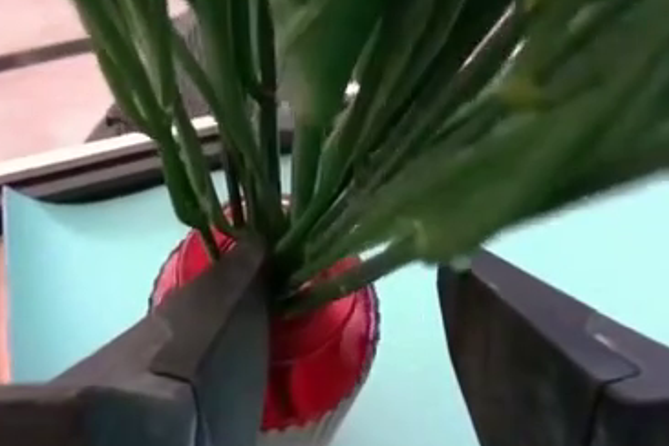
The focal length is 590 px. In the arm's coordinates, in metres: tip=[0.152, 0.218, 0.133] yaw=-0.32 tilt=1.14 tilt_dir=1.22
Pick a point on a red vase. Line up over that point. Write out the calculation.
Red vase: pixel (322, 342)
Where the gripper would land: (357, 268)
Gap right in the image ≈ -0.006 m
Gap up in the image ≈ -0.008 m
Image right, in the arm's axes = (cos(yaw), sin(yaw)) = (cos(-0.32), sin(-0.32)) = (0.949, -0.315)
Image up, in the arm's axes = (-sin(yaw), cos(yaw)) = (0.315, 0.949)
Move = gap right · image right + gap up · image up = -0.006 · (0.949, -0.315) + (-0.008) · (0.315, 0.949) = (-0.008, -0.006) m
Goal = tip + move = (0.152, 0.218) + (-0.008, -0.006) = (0.144, 0.212) m
Distance to move = √((-0.008)² + (-0.006)²) = 0.010 m
Lined up to begin with (within 0.02 m)? 0.010 < 0.02, so yes
